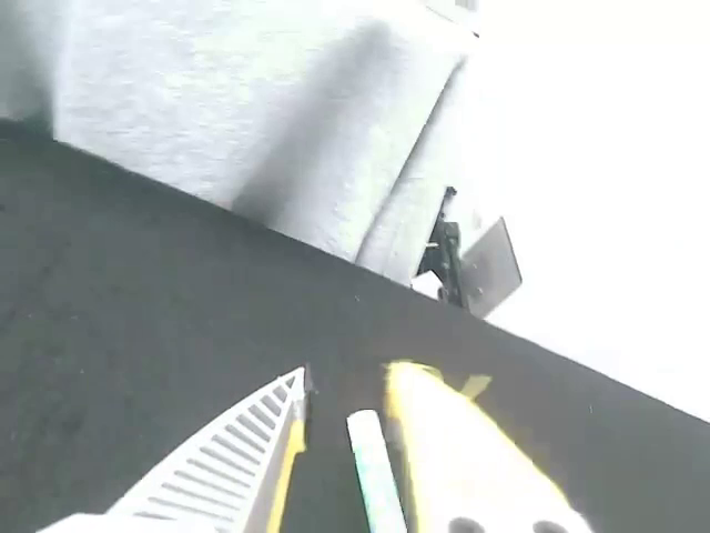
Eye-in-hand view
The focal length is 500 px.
At what distance from the camera does the glue stick seen at x=371, y=476 appear? Answer in a sentence. The camera is 31.0 centimeters from the glue stick seen at x=371, y=476.
The spot at x=514, y=510 or the spot at x=543, y=416, which one's closer? Answer in a sentence. That's the spot at x=514, y=510.
Which has the lower depth value, the spot at x=31, y=269 or the spot at x=682, y=439? Answer in a sentence. The spot at x=31, y=269 is in front.
